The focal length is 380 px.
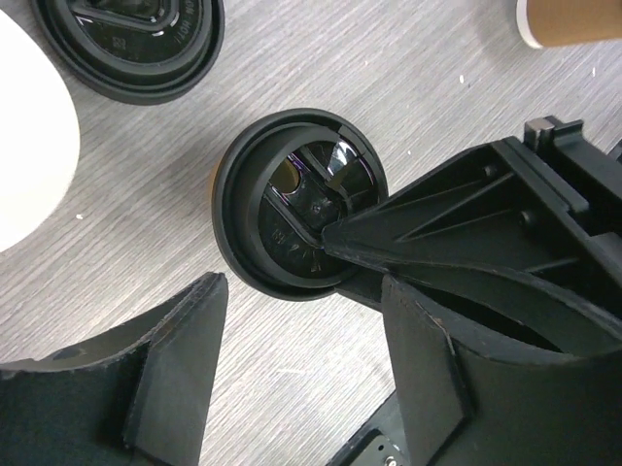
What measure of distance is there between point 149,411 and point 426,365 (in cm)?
6.5

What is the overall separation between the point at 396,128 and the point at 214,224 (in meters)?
0.20

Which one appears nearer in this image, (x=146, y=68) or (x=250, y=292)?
(x=146, y=68)

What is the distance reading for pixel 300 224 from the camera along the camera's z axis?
0.16 m

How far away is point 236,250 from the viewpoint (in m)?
0.16

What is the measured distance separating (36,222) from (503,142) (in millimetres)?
170

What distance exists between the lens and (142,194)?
23.2 centimetres

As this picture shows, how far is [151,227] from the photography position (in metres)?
0.24

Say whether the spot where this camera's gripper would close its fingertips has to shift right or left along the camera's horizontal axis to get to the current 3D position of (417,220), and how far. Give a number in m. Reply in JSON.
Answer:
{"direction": "right", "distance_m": 0.046}

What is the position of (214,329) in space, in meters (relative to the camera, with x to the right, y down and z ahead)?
(-0.033, 0.032, 0.131)

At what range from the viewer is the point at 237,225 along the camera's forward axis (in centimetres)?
15.1

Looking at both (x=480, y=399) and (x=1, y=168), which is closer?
(x=480, y=399)

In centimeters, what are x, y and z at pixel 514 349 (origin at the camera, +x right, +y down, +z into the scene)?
(4.0, 2.3, 7.5)

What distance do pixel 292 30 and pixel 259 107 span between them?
0.06 metres

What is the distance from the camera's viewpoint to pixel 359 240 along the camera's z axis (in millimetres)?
156

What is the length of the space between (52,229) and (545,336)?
24.2cm

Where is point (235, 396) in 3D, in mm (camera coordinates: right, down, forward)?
(-57, 121, 285)

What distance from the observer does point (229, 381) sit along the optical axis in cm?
28.1

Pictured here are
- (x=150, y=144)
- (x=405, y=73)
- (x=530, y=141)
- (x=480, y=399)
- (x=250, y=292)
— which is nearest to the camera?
(x=480, y=399)

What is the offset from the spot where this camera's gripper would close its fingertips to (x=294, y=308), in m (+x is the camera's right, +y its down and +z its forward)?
(-0.010, 0.038, 0.143)

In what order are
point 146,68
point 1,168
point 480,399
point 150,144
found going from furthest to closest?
1. point 150,144
2. point 146,68
3. point 1,168
4. point 480,399

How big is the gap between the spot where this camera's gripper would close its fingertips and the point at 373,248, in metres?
0.03

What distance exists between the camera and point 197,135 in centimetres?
24.0

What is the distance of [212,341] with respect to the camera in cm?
12.7

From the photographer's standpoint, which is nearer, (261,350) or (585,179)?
(585,179)

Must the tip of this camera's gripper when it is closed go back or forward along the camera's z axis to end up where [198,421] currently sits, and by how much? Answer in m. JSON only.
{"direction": "back", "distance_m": 0.038}

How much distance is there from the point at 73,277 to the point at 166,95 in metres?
0.12
